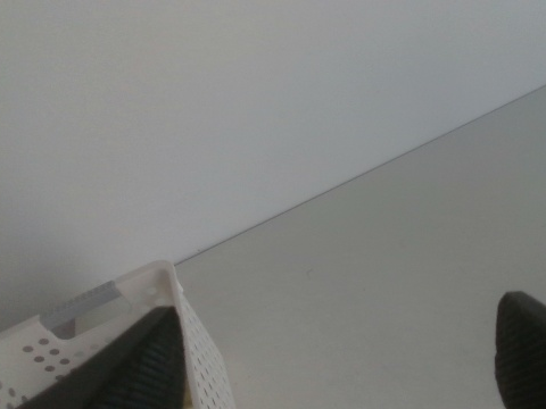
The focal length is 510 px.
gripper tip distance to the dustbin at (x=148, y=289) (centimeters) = 41
